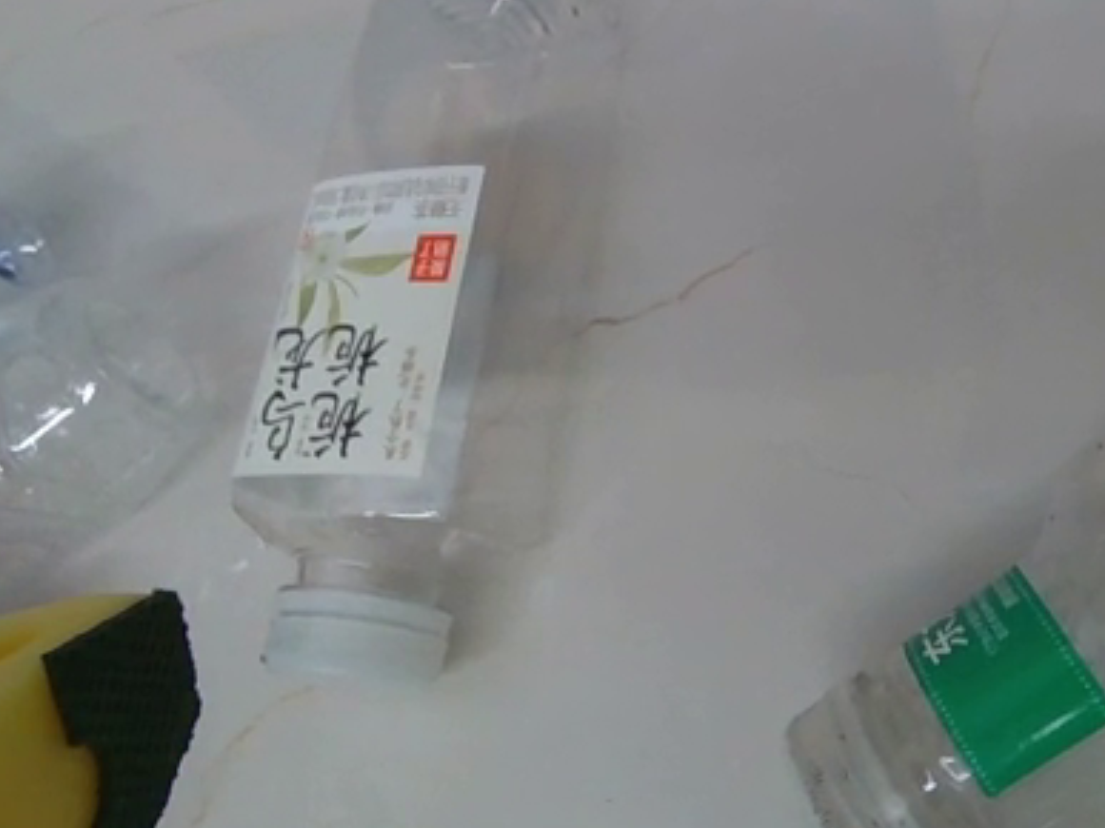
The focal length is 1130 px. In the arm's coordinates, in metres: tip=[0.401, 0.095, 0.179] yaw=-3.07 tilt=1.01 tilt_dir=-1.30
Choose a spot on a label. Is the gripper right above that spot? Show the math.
Label: at (1006, 683)
Where the gripper would land: (934, 772)
Gap right in the picture ≈ 0.014 m
Gap up in the picture ≈ 0.014 m
Picture right, in the arm's axes = (cos(yaw), sin(yaw)) = (cos(-3.07), sin(-3.07)) = (-0.997, -0.072)
Picture up, in the arm's axes = (-sin(yaw), cos(yaw)) = (0.072, -0.997)
Move = gap right × picture right + gap up × picture up = 0.014 × (-0.997, -0.072) + 0.014 × (0.072, -0.997) = (-0.013, -0.015) m
Goal = tip + move = (0.401, 0.095) + (-0.013, -0.015) = (0.388, 0.080) m
Distance to move = √((-0.013)² + (-0.015)²) = 0.01985 m
Lined up (within 0.02 m)? 0.01985 < 0.02, so yes
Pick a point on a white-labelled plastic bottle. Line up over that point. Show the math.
White-labelled plastic bottle: at (461, 175)
Where the gripper would land: (934, 772)
Gap right in the picture ≈ -0.107 m
Gap up in the picture ≈ 0.138 m
Picture right, in the arm's axes = (cos(yaw), sin(yaw)) = (cos(-3.07), sin(-3.07)) = (-0.997, -0.072)
Picture up, in the arm's axes = (-sin(yaw), cos(yaw)) = (0.072, -0.997)
Move = gap right × picture right + gap up × picture up = -0.107 × (-0.997, -0.072) + 0.138 × (0.072, -0.997) = (0.117, -0.130) m
Goal = tip + move = (0.401, 0.095) + (0.117, -0.130) = (0.518, -0.035) m
Distance to move = √(0.117² + (-0.130)²) = 0.175 m
Lined up already (within 0.02 m)? 0.175 ≥ 0.02, so no
